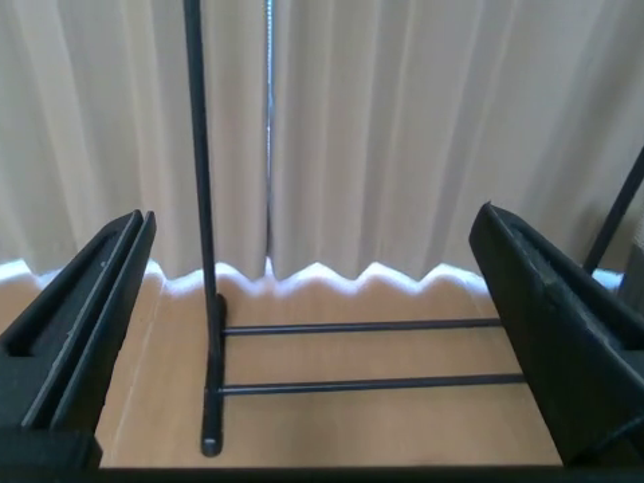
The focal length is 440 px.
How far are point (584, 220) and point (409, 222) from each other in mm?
438

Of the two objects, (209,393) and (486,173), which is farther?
(486,173)

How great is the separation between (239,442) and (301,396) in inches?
6.17

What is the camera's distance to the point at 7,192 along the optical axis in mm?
937

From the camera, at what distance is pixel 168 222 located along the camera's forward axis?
1.007 m

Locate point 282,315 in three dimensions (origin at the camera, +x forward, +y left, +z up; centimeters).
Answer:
(105.1, 9.9, -18.0)

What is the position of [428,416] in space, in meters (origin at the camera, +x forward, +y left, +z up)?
(0.882, -0.207, -0.346)

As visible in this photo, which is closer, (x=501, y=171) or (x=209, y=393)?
(x=209, y=393)

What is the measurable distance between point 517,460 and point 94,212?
103.3 cm

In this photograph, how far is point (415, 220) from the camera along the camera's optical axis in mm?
1102

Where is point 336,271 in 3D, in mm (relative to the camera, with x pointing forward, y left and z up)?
(1170, -33, -81)

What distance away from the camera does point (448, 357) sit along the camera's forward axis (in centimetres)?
101.0

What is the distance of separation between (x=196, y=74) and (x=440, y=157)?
1.943 ft

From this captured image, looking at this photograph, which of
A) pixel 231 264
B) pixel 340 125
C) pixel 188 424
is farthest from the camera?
pixel 231 264

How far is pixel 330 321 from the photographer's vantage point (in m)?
1.057

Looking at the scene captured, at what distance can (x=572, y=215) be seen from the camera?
1.137m

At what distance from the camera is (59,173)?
3.130 feet

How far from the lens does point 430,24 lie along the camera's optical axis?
0.854m

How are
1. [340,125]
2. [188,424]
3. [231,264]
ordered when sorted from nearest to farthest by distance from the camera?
[188,424] → [340,125] → [231,264]

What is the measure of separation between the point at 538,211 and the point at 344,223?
0.480 m

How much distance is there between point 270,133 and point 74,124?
1.369 ft

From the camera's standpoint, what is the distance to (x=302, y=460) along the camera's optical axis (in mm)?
779
